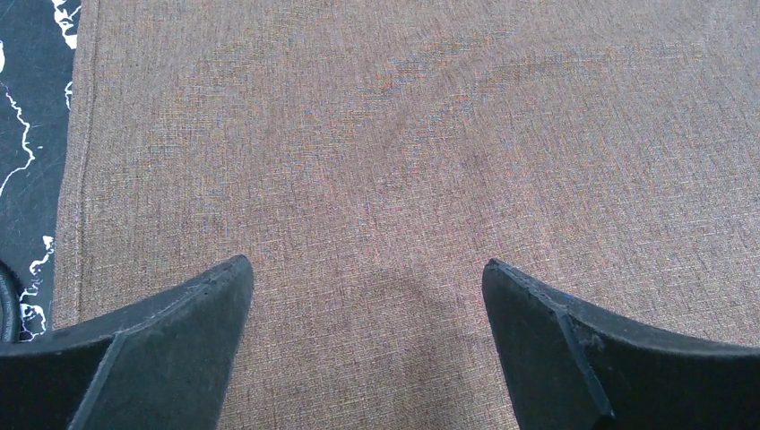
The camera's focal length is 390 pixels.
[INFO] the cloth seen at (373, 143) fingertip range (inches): 3.4
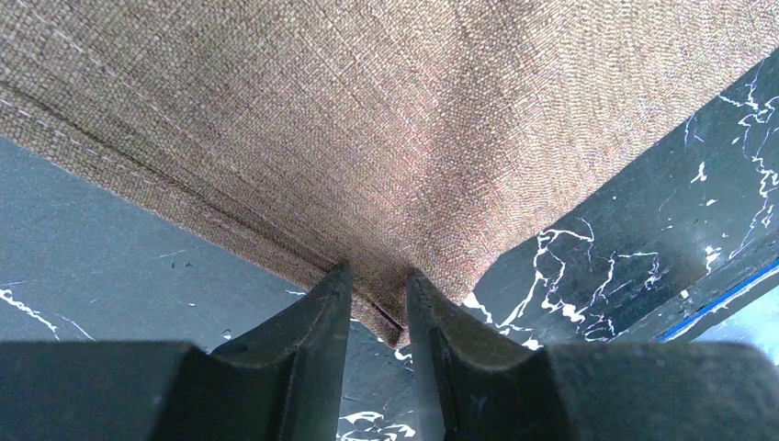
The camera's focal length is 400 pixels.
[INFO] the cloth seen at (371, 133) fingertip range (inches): 2.2
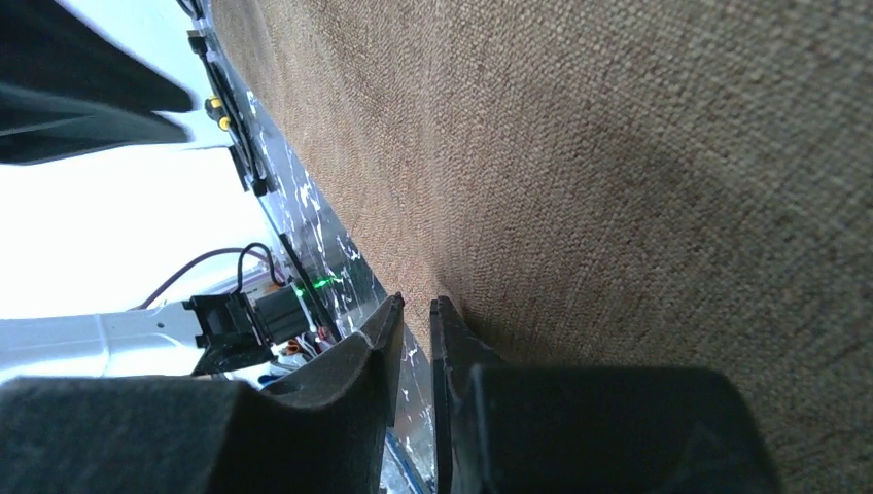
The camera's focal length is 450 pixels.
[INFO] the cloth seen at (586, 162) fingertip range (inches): 3.4
